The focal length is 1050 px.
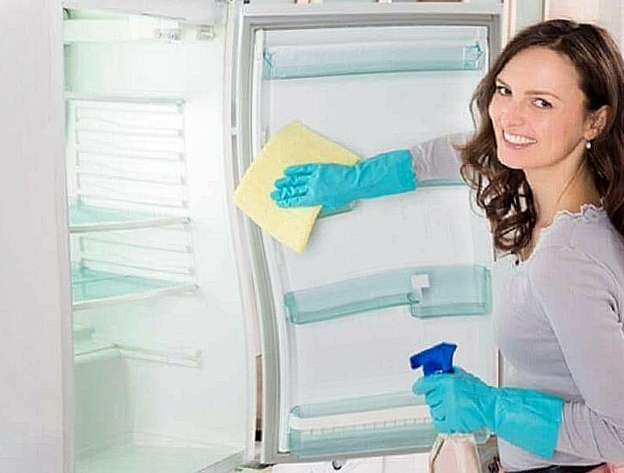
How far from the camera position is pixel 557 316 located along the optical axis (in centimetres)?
148

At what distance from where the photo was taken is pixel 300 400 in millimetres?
1874

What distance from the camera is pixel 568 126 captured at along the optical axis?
1602 mm

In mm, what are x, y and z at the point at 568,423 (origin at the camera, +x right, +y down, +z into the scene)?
(370, 270, 1512)

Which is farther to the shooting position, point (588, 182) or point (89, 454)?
point (89, 454)

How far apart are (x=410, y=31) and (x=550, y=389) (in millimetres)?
640

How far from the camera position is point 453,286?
1.87 meters

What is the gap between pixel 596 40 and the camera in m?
1.57

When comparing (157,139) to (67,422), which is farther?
(157,139)

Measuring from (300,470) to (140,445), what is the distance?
0.35 m

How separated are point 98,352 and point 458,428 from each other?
0.77 m

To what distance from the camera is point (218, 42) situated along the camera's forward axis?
1905mm

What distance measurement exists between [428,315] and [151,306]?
0.56 metres

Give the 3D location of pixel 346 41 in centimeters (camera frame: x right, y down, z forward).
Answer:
(6, -33, 178)

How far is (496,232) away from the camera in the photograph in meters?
1.74

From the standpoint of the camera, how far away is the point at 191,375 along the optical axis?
206 cm

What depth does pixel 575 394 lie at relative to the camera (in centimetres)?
157

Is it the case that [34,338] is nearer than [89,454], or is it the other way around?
[34,338]

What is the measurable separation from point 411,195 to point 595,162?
0.35 m

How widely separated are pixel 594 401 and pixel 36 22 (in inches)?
38.5

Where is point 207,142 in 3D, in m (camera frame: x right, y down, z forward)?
(-0.20, -0.18, 1.98)
